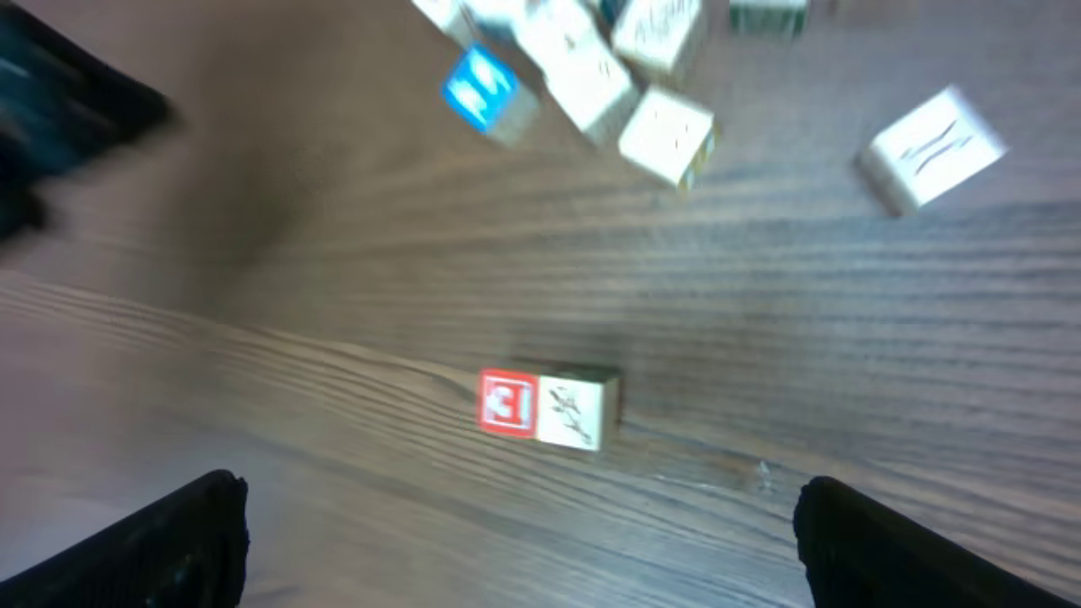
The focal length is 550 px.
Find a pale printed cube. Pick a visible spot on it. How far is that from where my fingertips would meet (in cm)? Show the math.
Where the fingertips would meet: pixel (534, 502), depth ~ 9.5 cm
Pale printed cube: pixel (939, 144), depth ~ 18.9 cm
Forward = object depth - fingertip depth = 18.9 - 9.5 = 9.4 cm
Right of the fingertips ~ 14.1 cm
Down from the fingertips ~ -9.0 cm
Straight-line distance = sqrt(forward**2 + right**2 + down**2) = sqrt(9.4**2 + 14.1**2 + (-9.0)**2) = 19.2 cm
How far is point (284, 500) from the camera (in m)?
0.351
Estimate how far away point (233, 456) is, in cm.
36.9
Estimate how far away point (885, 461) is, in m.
0.223
